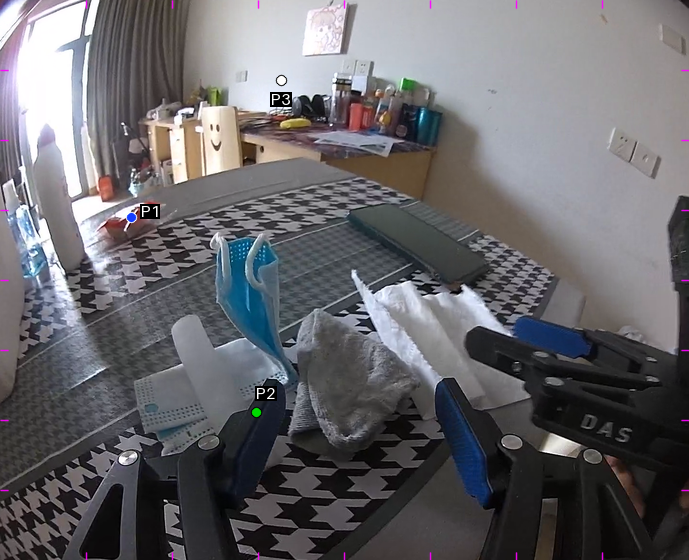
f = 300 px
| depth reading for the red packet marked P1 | 11 inches |
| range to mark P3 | 58 inches |
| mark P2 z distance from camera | 3 inches |
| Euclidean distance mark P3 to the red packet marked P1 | 65 inches |
